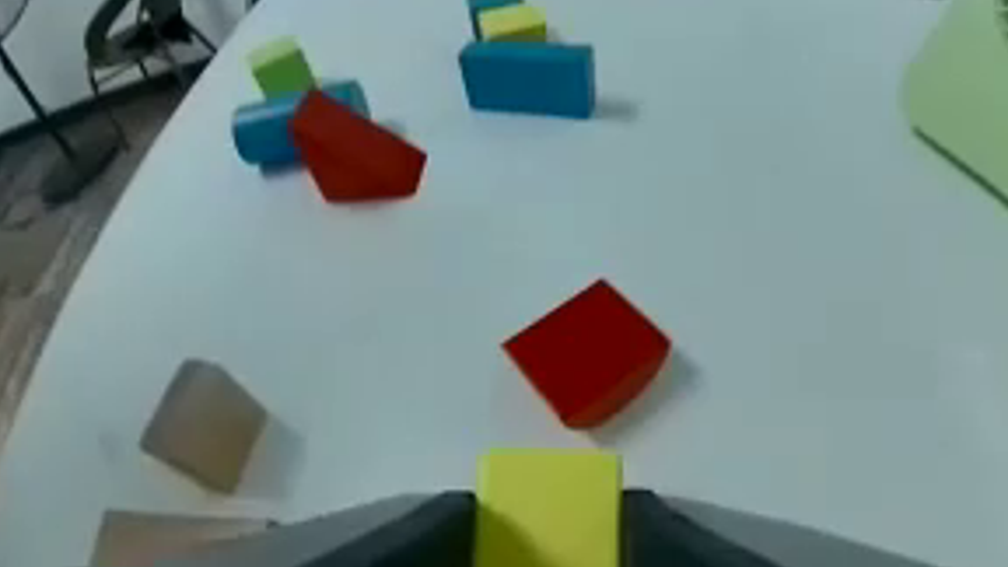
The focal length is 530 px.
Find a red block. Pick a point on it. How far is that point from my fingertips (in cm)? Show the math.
Where the fingertips would meet: pixel (516, 483), depth ≈ 10.7 cm
Red block: pixel (589, 355), depth ≈ 13.8 cm
Forward = object depth − fingertip depth = 13.8 − 10.7 = 3.1 cm
Right of the fingertips ≈ 1.8 cm
Down from the fingertips ≈ -2.1 cm
Straight-line distance = √(forward² + right² + down²) = √(3.1² + 1.8² + (-2.1)²) = 4.2 cm
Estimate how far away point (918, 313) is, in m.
0.151
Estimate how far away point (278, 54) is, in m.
0.261
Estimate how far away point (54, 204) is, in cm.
177.8
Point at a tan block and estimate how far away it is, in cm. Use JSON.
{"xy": [204, 428], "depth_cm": 12.9}
